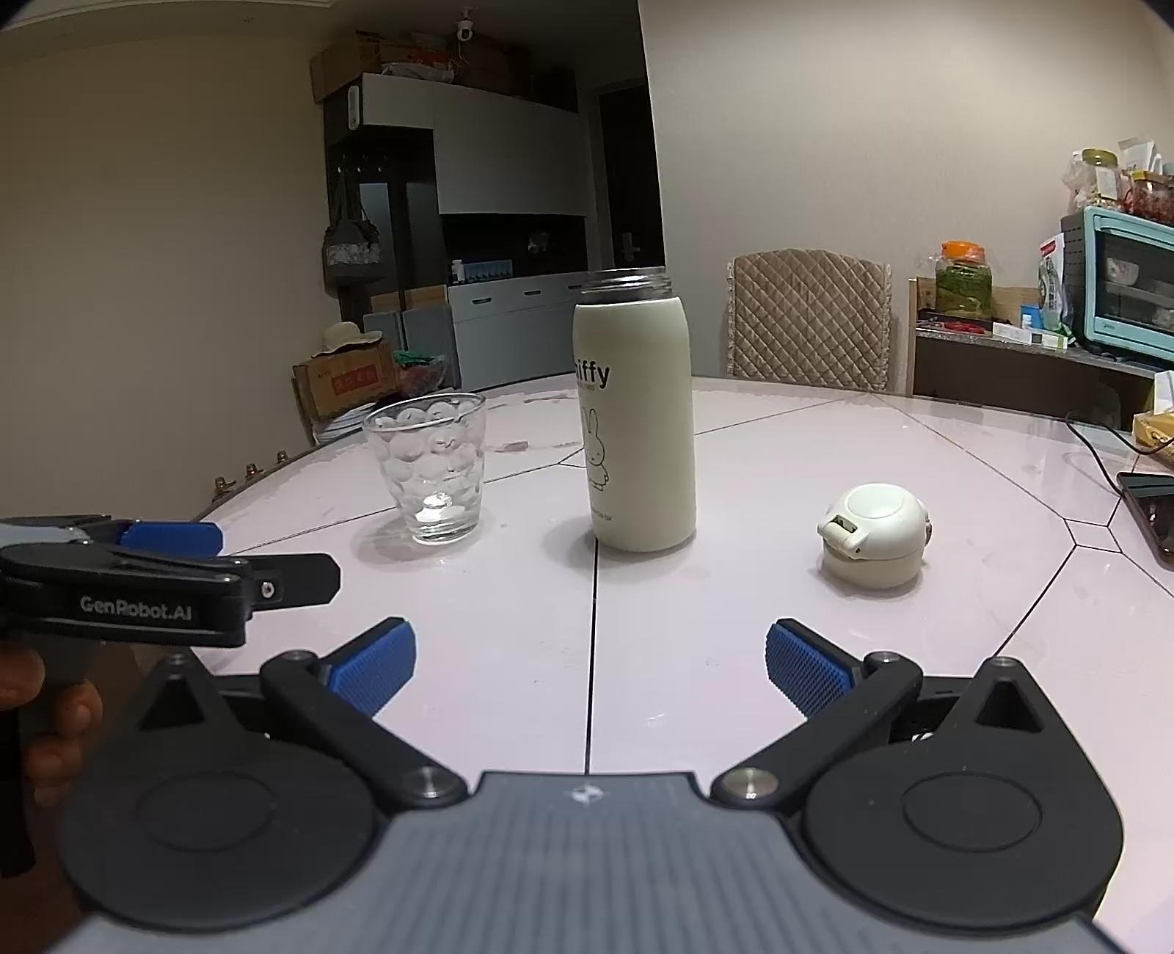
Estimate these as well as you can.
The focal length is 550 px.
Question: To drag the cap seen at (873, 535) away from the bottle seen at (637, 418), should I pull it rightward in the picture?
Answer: Yes.

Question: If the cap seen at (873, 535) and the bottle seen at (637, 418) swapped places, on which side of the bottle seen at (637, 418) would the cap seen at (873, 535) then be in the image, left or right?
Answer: Left.

